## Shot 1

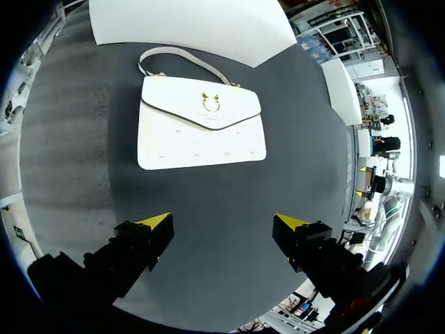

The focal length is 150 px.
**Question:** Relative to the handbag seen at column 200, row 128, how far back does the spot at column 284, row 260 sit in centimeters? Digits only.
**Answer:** 22.4

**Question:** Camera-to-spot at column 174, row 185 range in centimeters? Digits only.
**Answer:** 23.7

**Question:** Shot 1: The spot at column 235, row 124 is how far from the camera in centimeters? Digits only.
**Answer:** 21.7

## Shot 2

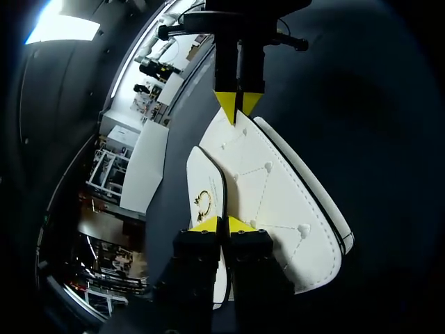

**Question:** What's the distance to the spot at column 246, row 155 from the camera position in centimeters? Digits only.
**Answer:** 12.6

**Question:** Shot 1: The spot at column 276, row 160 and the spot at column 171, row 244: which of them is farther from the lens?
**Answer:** spot at column 276, row 160

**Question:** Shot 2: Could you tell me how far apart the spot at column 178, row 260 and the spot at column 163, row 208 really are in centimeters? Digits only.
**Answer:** 40.7

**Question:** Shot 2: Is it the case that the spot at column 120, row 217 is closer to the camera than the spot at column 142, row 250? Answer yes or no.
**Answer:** yes

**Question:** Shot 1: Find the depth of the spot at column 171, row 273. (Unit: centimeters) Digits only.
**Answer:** 23.0

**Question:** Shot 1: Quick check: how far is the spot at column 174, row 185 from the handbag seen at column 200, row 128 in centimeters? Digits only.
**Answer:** 10.6

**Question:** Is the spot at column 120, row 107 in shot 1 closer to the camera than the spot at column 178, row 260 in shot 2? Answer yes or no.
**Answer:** no

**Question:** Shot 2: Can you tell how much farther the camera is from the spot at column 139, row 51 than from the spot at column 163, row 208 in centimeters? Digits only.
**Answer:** 60.8

